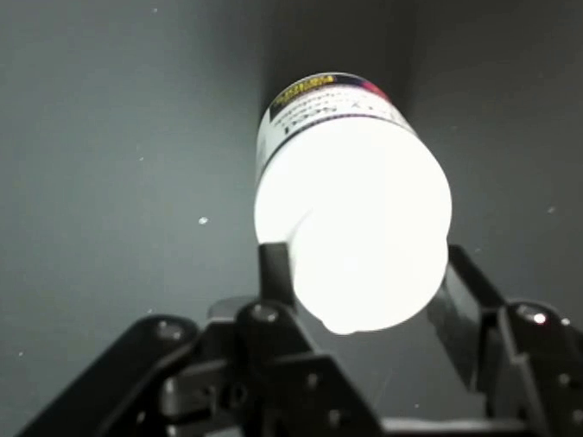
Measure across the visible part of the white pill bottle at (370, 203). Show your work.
Actual span: about 5.2 cm
Edges: (254, 203), (451, 203)
Span in the image = 451 - 254 = 197 px
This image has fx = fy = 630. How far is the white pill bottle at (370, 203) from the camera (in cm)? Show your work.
Depth = focal length * actual span / span in the image = 630 * 5.2 / 197 = 16.6 cm
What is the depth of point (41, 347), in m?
0.294
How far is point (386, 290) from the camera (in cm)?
16.2
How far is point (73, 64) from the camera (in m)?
0.241
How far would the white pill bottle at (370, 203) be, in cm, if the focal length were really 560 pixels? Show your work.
Depth = focal length * actual span / span in the image = 560 * 5.2 / 197 = 14.8 cm
